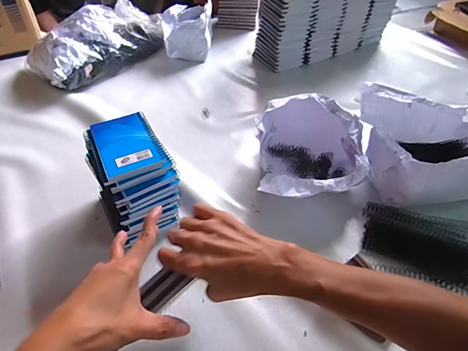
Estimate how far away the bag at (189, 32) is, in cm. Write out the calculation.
Edges: (185, 5), (186, 61)
Physical span ≈ 16.8 cm
Span in the image = √((186 - 185)² + (61 - 5)²) = 56 px
Focal length ≈ 340 px
Distance = focal length · physical span / span in the image = 340 · 16.8 / 56 = 102.0 cm
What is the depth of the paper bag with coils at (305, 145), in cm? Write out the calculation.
Edges: (259, 162), (368, 162)
Physical span ≈ 19.3 cm
Span in the image = 368 - 259 = 109 px
Distance = focal length · physical span / span in the image = 340 · 19.3 / 109 = 60.2 cm
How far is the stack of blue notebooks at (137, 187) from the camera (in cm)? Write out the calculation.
Edges: (122, 116), (164, 230)
Physical span ≈ 19.4 cm
Span in the image = √((164 - 122)² + (230 - 116)²) = 121 px
Distance = focal length · physical span / span in the image = 340 · 19.4 / 121 = 54.5 cm
